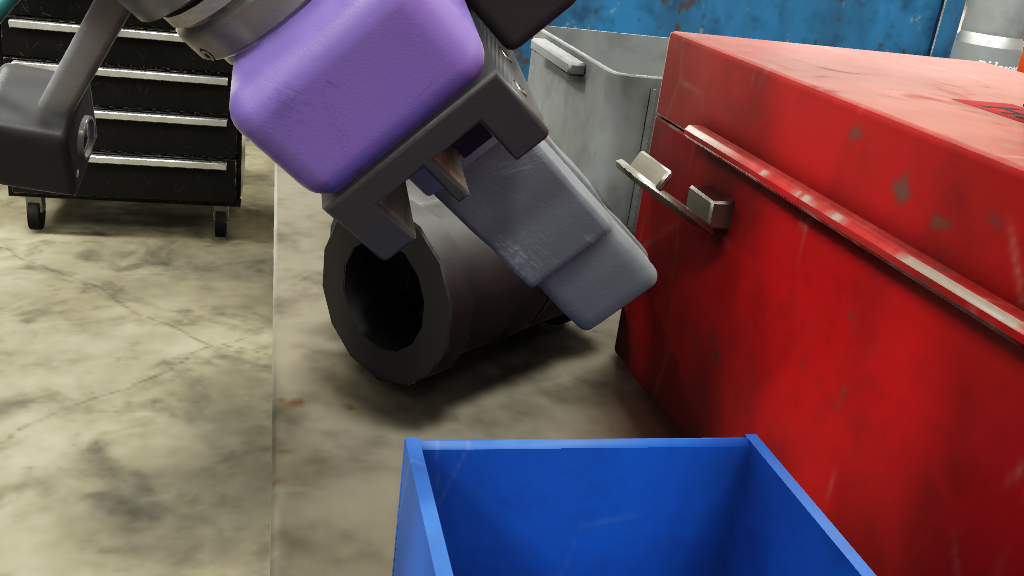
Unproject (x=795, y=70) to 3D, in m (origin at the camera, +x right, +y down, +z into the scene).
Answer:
(0.112, -0.086, 0.383)

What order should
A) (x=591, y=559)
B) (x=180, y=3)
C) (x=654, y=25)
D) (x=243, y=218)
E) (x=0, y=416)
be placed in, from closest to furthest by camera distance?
(x=180, y=3) → (x=591, y=559) → (x=654, y=25) → (x=0, y=416) → (x=243, y=218)

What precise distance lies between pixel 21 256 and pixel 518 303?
8.839ft

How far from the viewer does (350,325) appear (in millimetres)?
469

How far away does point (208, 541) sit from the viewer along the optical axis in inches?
67.23

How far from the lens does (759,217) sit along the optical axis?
38.1 centimetres

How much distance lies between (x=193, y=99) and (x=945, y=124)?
2820 millimetres

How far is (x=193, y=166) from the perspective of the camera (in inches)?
114.54

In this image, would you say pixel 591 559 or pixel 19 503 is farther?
pixel 19 503

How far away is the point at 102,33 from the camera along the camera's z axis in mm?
228

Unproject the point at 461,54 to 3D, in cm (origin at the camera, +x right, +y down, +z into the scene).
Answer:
(-1.0, -4.7, 19.4)

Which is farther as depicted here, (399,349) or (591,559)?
(399,349)

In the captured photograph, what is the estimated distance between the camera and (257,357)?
2.37 meters

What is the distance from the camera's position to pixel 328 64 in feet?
0.62

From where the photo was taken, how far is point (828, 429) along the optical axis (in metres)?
0.33

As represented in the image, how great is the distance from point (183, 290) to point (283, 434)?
242.0cm

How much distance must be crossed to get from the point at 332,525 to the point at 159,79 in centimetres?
270.3

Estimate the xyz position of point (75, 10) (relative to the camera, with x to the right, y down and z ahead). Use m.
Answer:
(-1.212, -0.771, 2.704)

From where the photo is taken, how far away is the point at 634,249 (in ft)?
0.93

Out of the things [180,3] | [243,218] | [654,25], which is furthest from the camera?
[243,218]

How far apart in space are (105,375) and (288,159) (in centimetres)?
219.6

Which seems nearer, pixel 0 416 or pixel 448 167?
pixel 448 167

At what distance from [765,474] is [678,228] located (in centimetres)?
18.3
